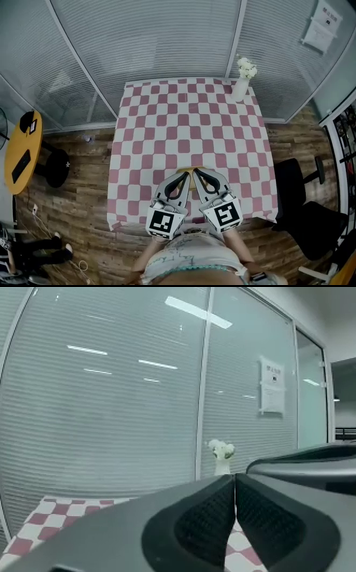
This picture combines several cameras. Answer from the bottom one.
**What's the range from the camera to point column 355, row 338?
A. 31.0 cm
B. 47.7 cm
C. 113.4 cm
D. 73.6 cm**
C

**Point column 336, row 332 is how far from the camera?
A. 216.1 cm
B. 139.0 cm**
B

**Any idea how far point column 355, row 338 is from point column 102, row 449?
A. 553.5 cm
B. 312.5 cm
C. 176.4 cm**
B

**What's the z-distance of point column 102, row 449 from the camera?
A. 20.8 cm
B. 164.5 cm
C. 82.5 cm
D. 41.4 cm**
C

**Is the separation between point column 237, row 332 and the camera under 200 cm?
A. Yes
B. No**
A

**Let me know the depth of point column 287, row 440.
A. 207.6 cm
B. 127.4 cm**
B

